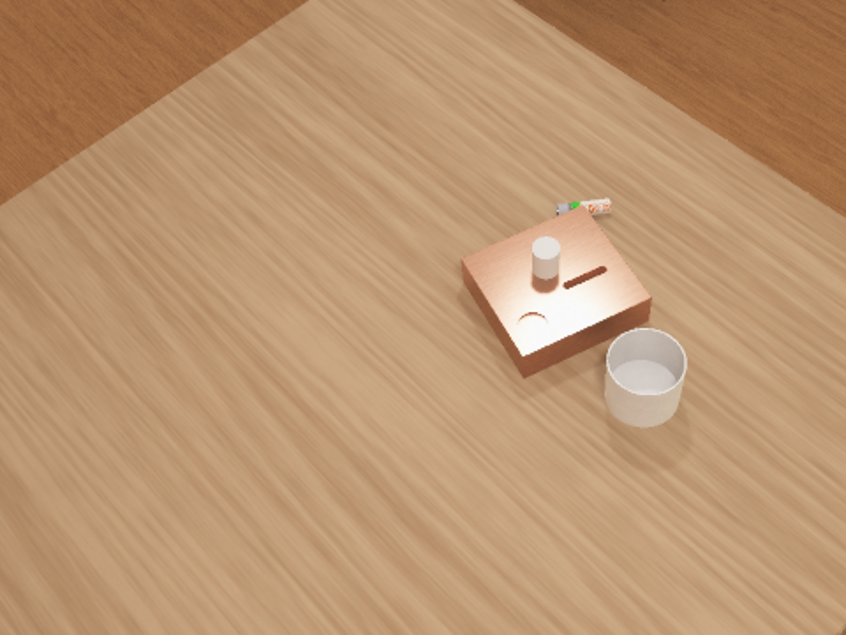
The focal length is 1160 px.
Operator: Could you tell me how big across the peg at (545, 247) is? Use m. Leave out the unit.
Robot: 0.025
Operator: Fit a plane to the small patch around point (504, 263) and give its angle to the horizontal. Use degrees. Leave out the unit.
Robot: 0
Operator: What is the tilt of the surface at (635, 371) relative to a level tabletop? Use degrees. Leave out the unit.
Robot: 1
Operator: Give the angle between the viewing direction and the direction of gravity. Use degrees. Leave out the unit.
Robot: 34
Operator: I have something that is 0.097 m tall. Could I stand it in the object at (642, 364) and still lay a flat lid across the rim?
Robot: Nope.
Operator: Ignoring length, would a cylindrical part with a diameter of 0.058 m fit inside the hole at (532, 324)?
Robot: Nope.
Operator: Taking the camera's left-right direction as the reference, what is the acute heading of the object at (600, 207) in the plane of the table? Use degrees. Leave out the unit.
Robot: 4
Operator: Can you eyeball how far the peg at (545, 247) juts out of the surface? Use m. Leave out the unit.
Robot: 0.030
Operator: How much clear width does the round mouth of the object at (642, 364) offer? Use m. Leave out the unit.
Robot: 0.062
